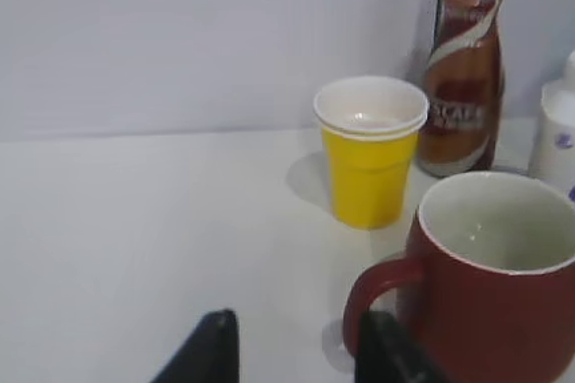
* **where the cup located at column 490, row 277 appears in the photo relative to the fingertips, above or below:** above
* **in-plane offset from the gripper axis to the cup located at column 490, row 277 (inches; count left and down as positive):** -3.4, 2.6
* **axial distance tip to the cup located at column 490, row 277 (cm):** 14.7
